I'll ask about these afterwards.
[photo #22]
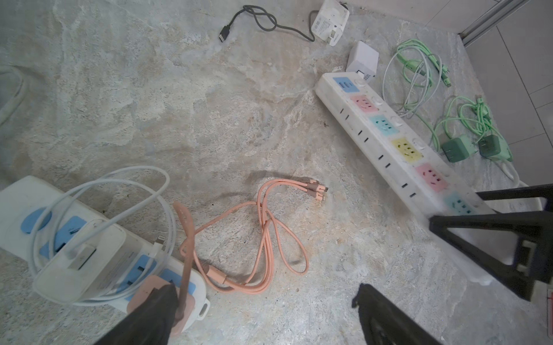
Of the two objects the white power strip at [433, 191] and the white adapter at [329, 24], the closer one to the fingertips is the white power strip.
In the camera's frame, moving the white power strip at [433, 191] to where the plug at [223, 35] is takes 25.8 cm to the left, 22.3 cm up and 7.8 cm forward.
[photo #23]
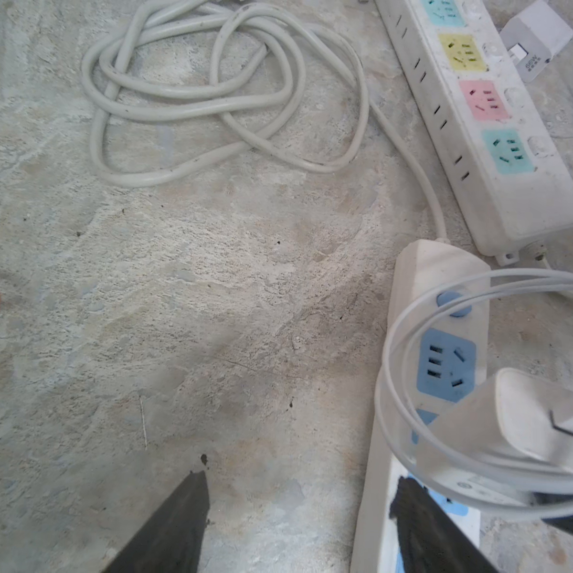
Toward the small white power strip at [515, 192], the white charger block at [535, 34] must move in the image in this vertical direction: down.
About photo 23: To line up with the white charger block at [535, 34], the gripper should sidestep right.
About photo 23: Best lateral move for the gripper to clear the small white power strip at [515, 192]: left.
